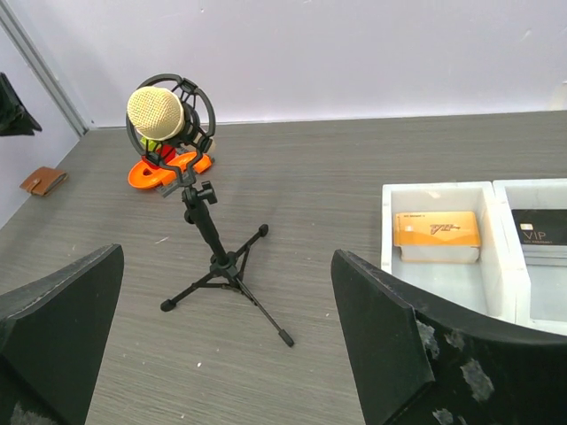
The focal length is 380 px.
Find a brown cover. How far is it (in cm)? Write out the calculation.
Position in the image: (47, 177)
Edge pixels: (29, 192), (57, 169)
Size in pixels = √((57 - 29)² + (192 - 169)²) = 36 px
True size ≈ 8.2 cm
Depth = focal length · true size / size in pixels = 380 · 8.2 / 36 = 86.6 cm
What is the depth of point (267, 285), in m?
0.535
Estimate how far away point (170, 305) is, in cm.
54.5
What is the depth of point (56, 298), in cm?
9.5
